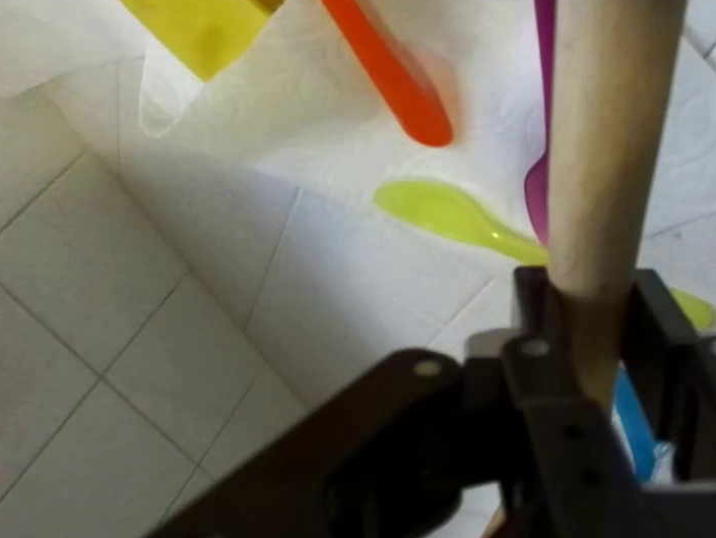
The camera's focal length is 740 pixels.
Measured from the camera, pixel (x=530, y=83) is 0.27 m away.
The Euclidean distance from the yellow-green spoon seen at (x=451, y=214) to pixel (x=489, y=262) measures 0.04 m.
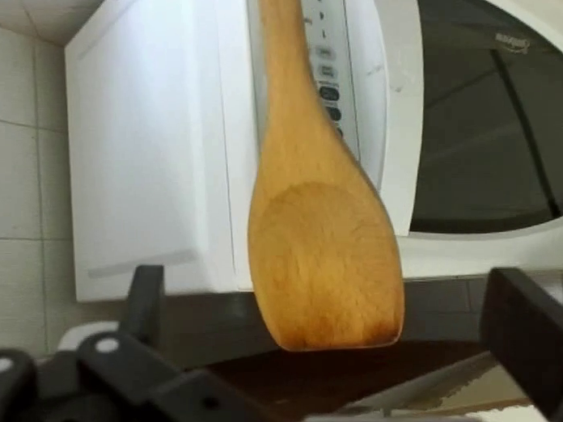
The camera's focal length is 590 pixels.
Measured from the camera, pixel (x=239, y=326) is 0.73 m away.
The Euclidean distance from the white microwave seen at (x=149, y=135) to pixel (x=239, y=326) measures 0.38 m.
